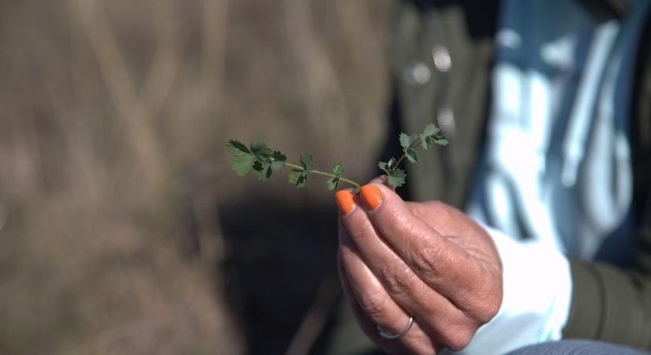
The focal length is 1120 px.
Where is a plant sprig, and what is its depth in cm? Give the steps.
Location: (301, 172)
Edge pixels: (232, 166), (447, 143)
Size in pixels = sqrt((447 - 232)^2 + (166 - 143)^2) = 216 px
Actual size: about 11.5 cm
Distance = focal length * actual size / size in pixels = 1120 * 11.5 / 216 = 59.6 cm
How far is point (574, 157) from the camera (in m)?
0.87
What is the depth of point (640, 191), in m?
0.81
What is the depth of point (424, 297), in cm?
64.7
